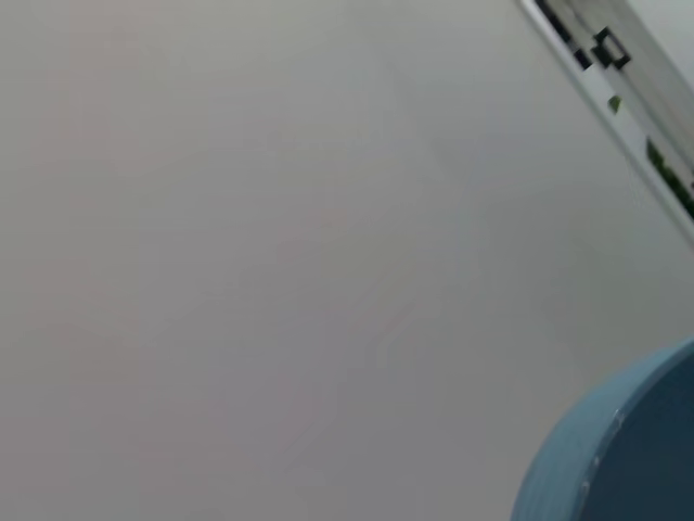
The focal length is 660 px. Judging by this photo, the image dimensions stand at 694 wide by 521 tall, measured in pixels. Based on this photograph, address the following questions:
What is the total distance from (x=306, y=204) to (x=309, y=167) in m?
0.05

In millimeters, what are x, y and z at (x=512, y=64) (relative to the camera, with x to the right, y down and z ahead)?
(229, -264, 884)

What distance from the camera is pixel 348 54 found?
2.354 feet

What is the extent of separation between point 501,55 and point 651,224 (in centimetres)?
29.7

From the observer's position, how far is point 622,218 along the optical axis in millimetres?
854

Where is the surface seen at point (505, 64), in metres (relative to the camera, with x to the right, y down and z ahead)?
(0.219, -0.262, 0.876)

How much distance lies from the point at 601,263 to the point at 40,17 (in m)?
0.64

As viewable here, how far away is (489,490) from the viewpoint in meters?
0.53

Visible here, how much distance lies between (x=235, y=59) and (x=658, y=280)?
0.56 meters

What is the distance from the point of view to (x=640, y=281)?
2.653 ft

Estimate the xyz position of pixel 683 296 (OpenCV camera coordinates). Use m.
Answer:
(0.423, 0.041, 0.822)

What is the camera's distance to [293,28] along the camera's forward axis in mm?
690

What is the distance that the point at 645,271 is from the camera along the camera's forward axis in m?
0.82

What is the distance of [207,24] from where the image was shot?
629 millimetres

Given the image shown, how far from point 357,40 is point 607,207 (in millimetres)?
382

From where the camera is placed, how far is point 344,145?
648 mm

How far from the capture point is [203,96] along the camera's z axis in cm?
57.4
